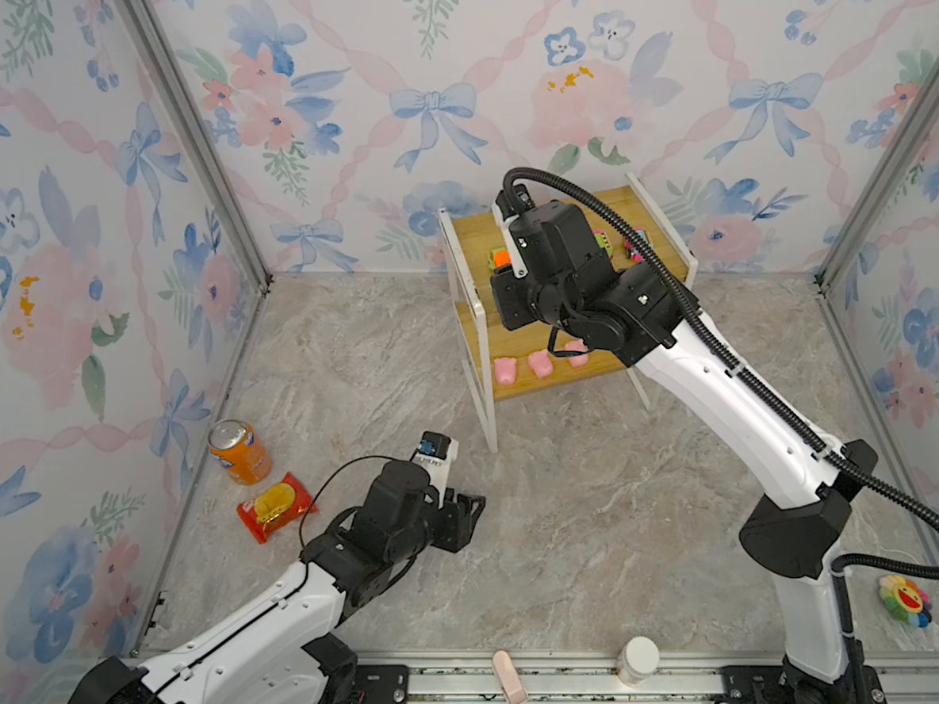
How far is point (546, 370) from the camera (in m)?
0.86
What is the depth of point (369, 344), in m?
1.12
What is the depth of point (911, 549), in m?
0.88
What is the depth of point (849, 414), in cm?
102.8
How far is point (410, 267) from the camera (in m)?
1.23
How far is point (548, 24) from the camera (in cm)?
87.9
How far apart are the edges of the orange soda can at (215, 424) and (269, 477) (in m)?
0.12
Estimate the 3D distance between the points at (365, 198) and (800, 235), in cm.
85.5
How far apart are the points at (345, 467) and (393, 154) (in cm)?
58.3
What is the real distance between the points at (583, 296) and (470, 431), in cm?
53.1
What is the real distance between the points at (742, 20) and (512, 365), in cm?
61.1
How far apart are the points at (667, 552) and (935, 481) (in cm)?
46.8
